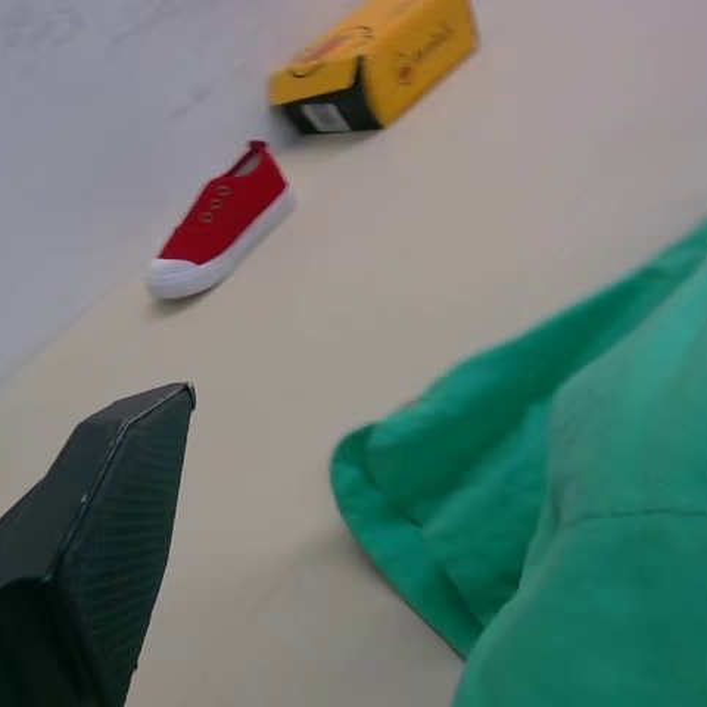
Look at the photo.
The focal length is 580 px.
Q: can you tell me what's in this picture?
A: a small slip-on style sneaker, a yellow and black box and some green fabric sit on a pale surface, with a dark gripper finger at the left edge.
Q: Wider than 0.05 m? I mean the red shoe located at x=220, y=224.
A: Yes.
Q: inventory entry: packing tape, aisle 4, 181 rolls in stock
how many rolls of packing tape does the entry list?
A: it lists 181 rolls of packing tape.
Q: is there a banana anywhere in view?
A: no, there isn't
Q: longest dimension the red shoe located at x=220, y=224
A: Based on the photo, the length of the red shoe located at x=220, y=224 is estimated at 0.163 m.
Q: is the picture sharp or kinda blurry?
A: a bit blurry
